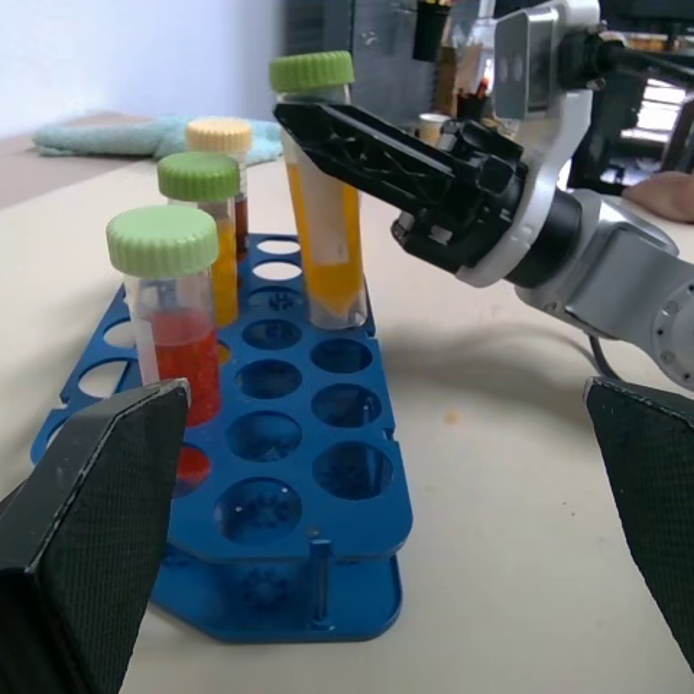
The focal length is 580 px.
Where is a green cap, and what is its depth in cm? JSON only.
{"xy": [164, 242], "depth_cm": 17.0}
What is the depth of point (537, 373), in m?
0.320
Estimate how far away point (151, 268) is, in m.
0.171
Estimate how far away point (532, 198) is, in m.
0.238
